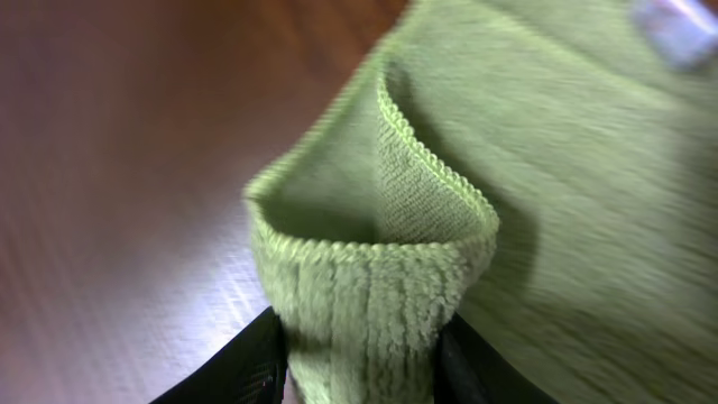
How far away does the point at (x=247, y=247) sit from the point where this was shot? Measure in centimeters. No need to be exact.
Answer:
15 centimeters
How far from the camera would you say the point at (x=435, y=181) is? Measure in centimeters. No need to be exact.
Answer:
12 centimeters
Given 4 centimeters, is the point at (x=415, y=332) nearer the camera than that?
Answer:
no
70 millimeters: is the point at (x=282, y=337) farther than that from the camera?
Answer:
yes
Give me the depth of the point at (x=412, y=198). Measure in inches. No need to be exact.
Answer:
5 inches
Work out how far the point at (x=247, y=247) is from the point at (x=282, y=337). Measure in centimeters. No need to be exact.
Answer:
7 centimeters
